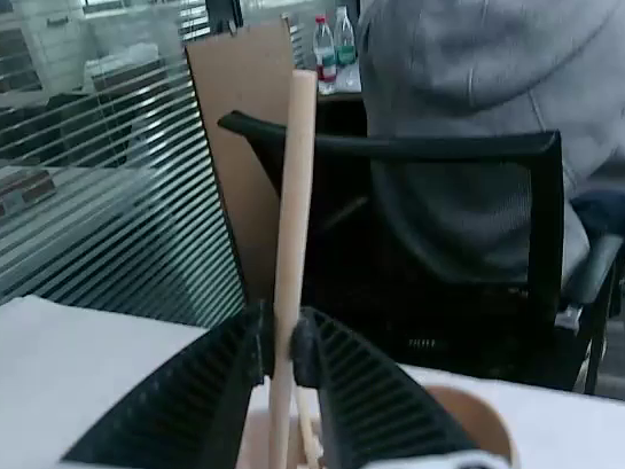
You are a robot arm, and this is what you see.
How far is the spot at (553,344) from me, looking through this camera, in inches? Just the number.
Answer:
27.9
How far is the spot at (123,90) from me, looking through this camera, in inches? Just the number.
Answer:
40.9
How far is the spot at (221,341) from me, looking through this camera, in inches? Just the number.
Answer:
4.5
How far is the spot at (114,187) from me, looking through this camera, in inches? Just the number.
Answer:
40.4
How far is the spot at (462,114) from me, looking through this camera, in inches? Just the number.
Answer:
29.0
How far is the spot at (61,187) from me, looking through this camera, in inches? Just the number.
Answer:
36.3
